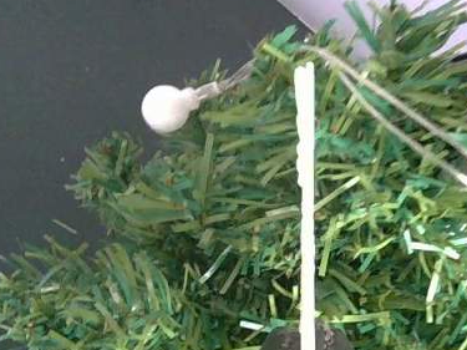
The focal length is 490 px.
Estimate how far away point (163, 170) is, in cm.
14.5
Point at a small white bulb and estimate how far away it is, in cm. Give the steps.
Position in the image: (168, 105)
Endpoints: (142, 109), (193, 109)
Apparent size = 193 - 142 = 51 px
Actual size: about 1.7 cm
Depth = focal length * actual size / apparent size = 490 * 1.7 / 51 = 16.3 cm
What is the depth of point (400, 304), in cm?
16.1
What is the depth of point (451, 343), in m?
0.17
